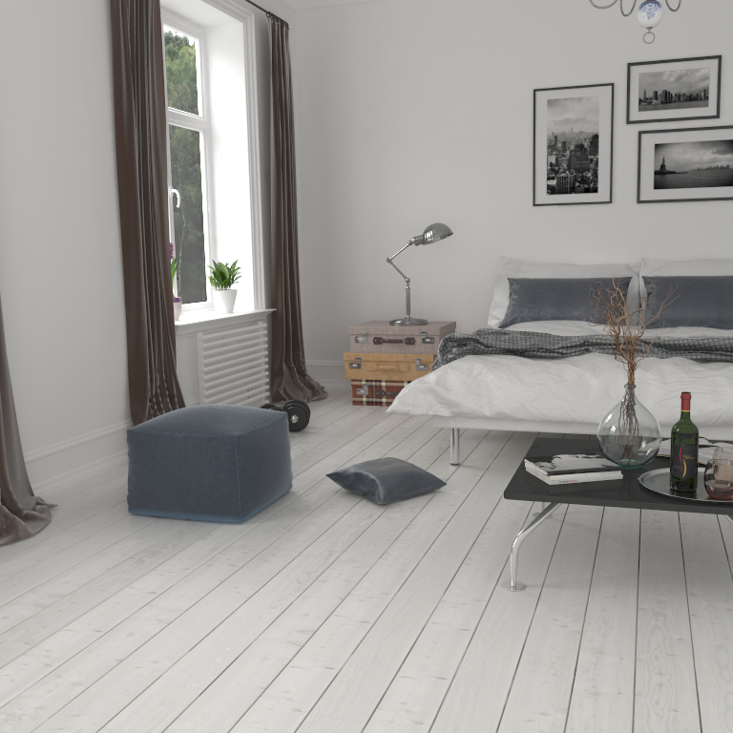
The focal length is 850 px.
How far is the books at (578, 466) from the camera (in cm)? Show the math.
Edges: (528, 469), (615, 463)
Physical size ≈ 29.2 cm
Size in the image = √((615 − 528)² + (469 − 463)²) = 87 px
Depth = focal length × physical size ÷ size in the image = 850 × 29.2 ÷ 87 = 285.3 cm
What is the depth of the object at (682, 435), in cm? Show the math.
Edges: (685, 391), (682, 492)
Physical size ≈ 31.1 cm
Size in the image = √((685 − 682)² + (492 − 391)²) = 101 px
Depth = focal length × physical size ÷ size in the image = 850 × 31.1 ÷ 101 = 261.7 cm
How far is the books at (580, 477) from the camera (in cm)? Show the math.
Edges: (535, 477), (623, 477)
Physical size ≈ 29.2 cm
Size in the image = 623 − 535 = 88 px
Depth = focal length × physical size ÷ size in the image = 850 × 29.2 ÷ 88 = 282.0 cm
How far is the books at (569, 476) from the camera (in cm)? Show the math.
Edges: (525, 470), (623, 476)
Physical size ≈ 32.4 cm
Size in the image = √((623 − 525)² + (476 − 470)²) = 98 px
Depth = focal length × physical size ÷ size in the image = 850 × 32.4 ÷ 98 = 281.0 cm
